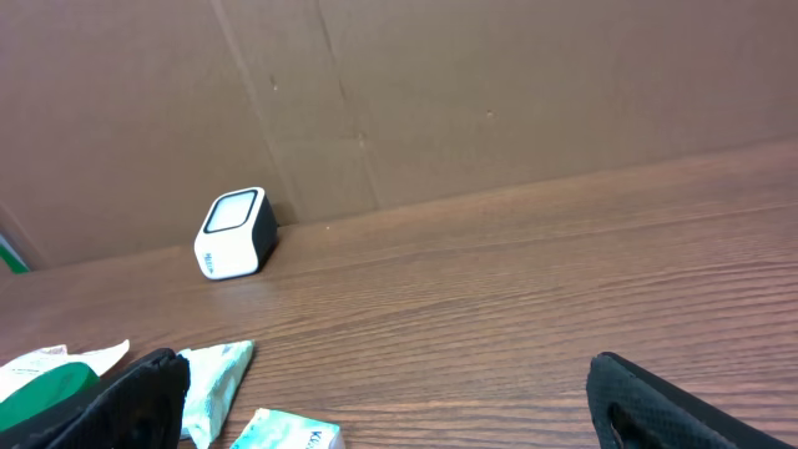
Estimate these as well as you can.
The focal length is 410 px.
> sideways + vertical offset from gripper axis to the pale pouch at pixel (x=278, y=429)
To center the pale pouch at pixel (x=278, y=429) on the tool axis, the gripper moves 8.2 centimeters to the left and 17.6 centimeters down.
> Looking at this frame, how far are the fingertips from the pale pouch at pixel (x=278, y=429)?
The fingertips are 22.9 centimeters from the pale pouch at pixel (x=278, y=429).
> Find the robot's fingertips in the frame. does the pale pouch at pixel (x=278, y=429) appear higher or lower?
In the frame, the pale pouch at pixel (x=278, y=429) appears lower than the robot's fingertips.
